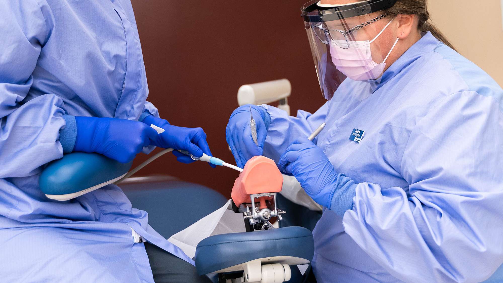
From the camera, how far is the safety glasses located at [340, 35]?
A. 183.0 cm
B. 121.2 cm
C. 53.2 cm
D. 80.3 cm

B

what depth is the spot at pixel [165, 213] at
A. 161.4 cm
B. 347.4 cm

A

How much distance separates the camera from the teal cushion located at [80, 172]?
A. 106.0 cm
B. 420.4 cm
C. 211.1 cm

A

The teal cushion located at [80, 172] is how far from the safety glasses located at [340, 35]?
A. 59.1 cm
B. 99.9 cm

A

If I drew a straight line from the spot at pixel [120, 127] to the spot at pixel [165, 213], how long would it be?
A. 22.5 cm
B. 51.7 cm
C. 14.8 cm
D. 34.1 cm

B

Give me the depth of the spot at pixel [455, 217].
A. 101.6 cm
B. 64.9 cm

A

